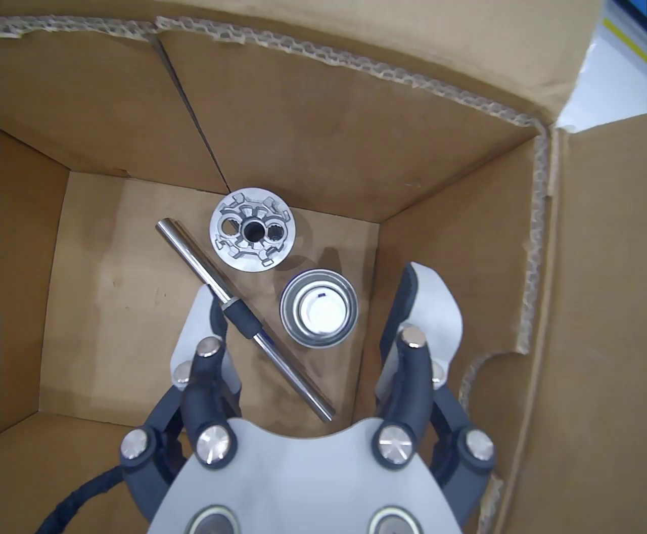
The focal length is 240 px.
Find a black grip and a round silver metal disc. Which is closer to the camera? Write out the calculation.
Black grip: pixel (239, 314), depth ≈ 20.5 cm
Round silver metal disc: pixel (252, 230), depth ≈ 17.1 cm
Compare the depths: 17.1 < 20.5
Answer: round silver metal disc
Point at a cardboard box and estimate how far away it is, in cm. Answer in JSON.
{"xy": [425, 150], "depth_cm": 11.6}
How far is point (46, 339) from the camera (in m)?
0.199
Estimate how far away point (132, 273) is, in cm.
20.9
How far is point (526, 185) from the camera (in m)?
0.097
